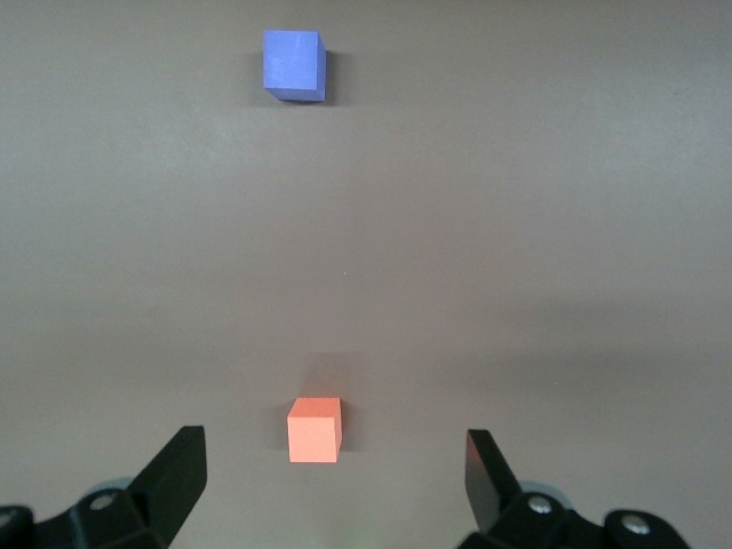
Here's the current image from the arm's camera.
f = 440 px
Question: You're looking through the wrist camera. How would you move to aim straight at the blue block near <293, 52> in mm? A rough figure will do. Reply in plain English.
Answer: Centering the claw on the blue block near <293, 52> means moving it 68 mm to the left and 266 mm up.

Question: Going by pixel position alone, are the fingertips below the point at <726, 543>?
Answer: No.

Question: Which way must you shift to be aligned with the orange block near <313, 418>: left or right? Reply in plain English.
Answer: In this image, the orange block near <313, 418> sits on the gripper's left.

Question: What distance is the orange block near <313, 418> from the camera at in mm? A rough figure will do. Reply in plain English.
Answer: The depth of the orange block near <313, 418> is 559 mm.

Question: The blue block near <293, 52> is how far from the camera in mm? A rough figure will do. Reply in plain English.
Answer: From the viewpoint of this photo, the blue block near <293, 52> is 480 mm away.

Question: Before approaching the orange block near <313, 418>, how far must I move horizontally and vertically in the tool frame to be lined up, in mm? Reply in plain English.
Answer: To line the gripper up with the orange block near <313, 418> in its own frame, it should move 55 mm to the left and 164 mm down.

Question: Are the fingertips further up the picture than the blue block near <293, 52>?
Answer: No.

